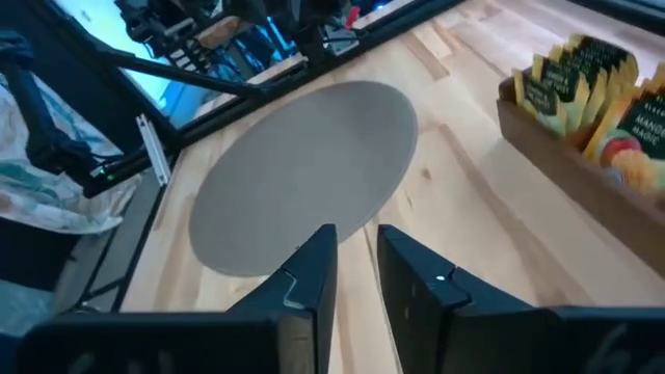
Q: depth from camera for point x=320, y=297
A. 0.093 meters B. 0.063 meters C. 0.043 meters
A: B
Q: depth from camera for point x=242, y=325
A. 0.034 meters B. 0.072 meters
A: A
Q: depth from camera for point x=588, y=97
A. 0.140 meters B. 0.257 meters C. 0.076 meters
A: B
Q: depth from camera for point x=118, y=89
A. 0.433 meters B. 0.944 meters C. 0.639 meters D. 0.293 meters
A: C
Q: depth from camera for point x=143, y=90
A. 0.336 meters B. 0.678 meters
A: B
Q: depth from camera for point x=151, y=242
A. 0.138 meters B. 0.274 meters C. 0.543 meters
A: C
